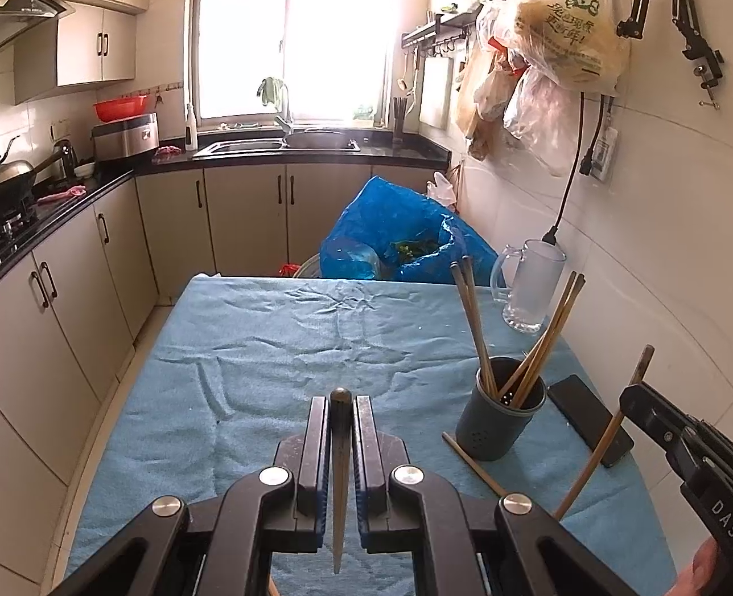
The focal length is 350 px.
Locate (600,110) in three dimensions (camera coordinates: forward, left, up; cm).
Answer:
(52.6, -49.1, 39.2)

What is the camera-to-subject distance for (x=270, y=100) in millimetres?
1508

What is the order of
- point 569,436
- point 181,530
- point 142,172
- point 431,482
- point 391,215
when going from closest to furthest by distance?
point 181,530
point 431,482
point 569,436
point 391,215
point 142,172

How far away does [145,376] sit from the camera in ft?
1.322

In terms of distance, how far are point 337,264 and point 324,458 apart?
2.444ft

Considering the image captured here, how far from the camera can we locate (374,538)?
66mm

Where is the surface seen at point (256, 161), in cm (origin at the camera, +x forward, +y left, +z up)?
(135.1, 45.6, 58.3)

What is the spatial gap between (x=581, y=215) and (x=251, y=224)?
51.96 inches

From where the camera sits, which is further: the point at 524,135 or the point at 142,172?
the point at 142,172

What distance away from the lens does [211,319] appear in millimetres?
526

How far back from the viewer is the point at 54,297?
0.780 meters

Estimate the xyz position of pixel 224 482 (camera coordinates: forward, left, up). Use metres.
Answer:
(0.305, 0.145, -0.191)

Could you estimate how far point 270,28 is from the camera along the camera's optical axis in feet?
4.929

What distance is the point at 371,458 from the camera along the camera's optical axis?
8.7 cm

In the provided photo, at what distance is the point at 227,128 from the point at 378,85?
0.902 meters

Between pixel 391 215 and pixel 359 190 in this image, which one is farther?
pixel 359 190

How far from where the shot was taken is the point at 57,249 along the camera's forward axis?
30.98 inches

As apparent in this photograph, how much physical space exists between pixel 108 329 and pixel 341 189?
3.798 ft

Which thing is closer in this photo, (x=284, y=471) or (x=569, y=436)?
(x=284, y=471)

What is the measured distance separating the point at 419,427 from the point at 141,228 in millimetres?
1595

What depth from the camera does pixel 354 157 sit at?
55.44 inches

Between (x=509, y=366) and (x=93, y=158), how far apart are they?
2.050 metres

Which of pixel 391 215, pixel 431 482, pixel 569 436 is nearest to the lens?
pixel 431 482
